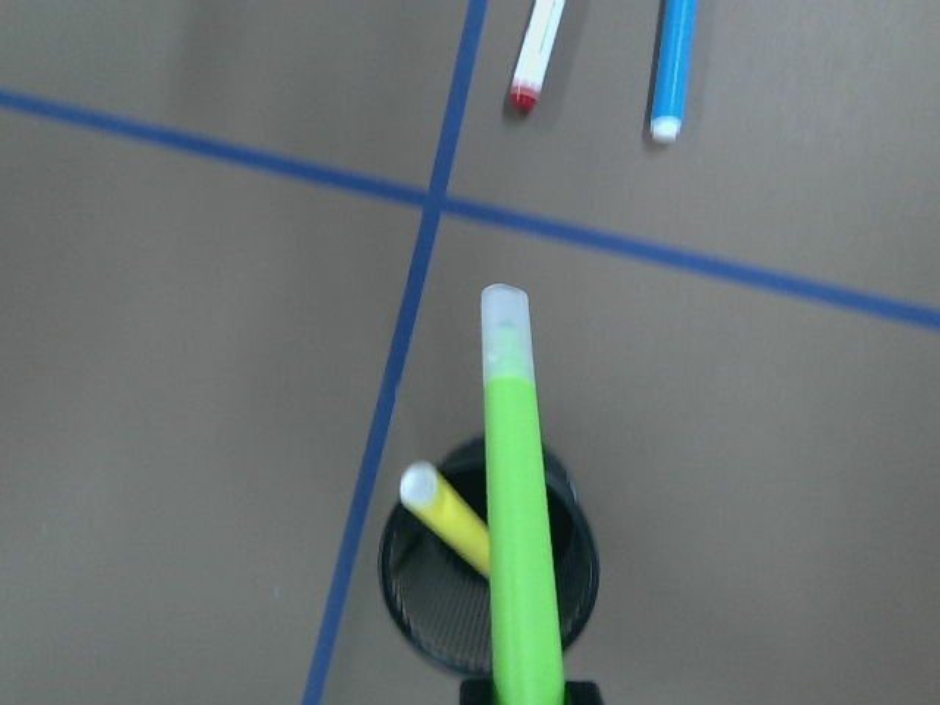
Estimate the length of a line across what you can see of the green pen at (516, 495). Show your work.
Physical span ≈ 1.5 cm
Endpoints: (487, 498), (546, 492)
Span in pixels = √((546 − 487)² + (498 − 492)²) = 59 px
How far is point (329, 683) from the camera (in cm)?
36.6
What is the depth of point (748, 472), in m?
0.354
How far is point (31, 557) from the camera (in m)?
0.393
